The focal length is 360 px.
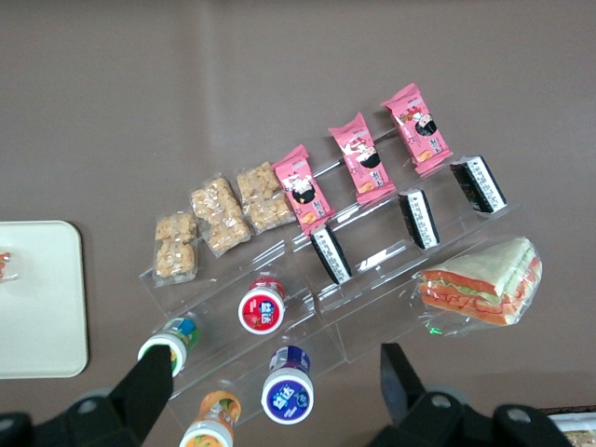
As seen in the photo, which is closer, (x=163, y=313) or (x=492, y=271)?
(x=492, y=271)

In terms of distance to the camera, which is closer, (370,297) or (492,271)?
(492,271)

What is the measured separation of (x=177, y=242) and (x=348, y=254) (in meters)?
0.274

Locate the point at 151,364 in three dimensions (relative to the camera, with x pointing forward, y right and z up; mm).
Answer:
(122, -52, -48)

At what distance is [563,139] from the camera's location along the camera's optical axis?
58.0cm

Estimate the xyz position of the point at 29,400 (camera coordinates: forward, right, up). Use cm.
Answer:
(61.7, -47.3, -30.7)

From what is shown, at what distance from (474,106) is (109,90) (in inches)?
23.43

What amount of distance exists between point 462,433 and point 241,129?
21.82 inches

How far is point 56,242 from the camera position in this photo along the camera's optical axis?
598mm

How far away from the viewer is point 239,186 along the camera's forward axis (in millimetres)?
561

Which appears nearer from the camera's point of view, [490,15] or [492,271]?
[492,271]

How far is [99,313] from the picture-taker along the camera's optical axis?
60.8 centimetres

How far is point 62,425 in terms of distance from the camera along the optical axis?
0.091 m

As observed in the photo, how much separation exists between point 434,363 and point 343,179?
1.147 ft

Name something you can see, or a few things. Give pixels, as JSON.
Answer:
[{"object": "green gum", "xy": [168, 343]}]

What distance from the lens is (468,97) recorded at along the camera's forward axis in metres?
0.577

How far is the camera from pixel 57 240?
59.7 centimetres

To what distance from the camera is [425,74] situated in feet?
1.888
